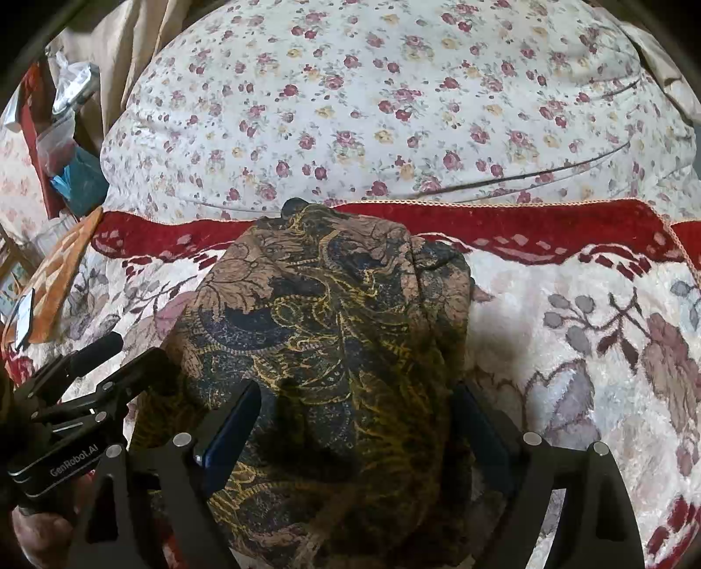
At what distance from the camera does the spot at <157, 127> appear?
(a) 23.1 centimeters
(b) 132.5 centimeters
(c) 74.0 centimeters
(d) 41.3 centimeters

d

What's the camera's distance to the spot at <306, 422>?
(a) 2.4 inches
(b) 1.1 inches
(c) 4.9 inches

c

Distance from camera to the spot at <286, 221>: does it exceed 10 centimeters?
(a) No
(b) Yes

b

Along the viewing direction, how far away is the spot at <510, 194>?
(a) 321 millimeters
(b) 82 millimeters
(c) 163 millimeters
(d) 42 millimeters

a

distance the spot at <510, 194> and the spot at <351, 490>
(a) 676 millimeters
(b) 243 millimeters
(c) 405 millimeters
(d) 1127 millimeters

c

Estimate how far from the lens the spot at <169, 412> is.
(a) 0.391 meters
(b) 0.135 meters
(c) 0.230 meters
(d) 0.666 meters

b

